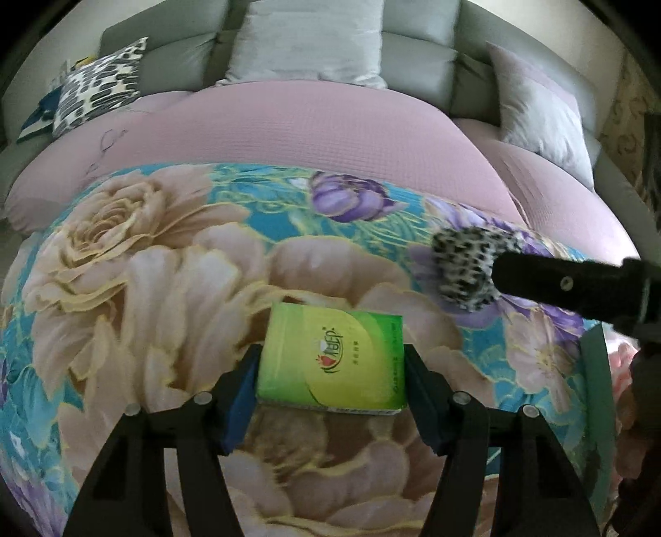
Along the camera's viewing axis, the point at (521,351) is 13.7 cm out.
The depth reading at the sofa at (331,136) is 27.4 cm.
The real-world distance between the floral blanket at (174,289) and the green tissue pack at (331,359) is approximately 10.2 cm.
